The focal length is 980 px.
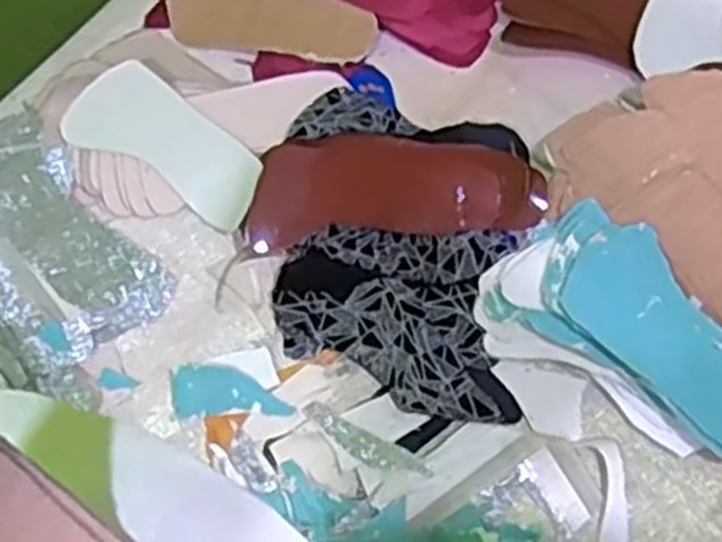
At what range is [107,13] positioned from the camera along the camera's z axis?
0.76m

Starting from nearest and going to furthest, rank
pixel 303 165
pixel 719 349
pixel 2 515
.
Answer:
pixel 2 515, pixel 719 349, pixel 303 165

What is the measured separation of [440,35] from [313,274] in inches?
8.14

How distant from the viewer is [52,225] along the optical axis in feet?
2.29

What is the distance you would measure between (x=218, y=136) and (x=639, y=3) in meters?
0.32

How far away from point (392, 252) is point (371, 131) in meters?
0.09

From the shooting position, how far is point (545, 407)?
0.65 meters

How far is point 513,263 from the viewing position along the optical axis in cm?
65.6

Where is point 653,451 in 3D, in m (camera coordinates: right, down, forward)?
(0.190, 0.117, 0.633)

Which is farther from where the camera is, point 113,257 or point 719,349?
point 113,257

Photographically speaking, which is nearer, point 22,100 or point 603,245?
point 603,245

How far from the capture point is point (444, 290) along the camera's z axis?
0.66 meters

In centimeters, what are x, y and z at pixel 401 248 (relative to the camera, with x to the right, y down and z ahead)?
(2.8, -1.5, 67.2)

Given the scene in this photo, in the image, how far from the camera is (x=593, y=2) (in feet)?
2.38

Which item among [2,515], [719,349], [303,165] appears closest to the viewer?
[2,515]

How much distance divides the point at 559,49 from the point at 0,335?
441 millimetres

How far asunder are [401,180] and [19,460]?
480 mm

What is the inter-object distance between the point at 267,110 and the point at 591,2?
0.25m

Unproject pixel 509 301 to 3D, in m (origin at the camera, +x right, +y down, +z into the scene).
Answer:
(0.098, 0.020, 0.648)

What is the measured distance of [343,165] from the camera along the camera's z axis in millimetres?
676

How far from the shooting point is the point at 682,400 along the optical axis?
0.61 meters

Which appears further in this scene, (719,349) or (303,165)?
(303,165)

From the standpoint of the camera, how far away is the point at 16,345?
2.169 feet
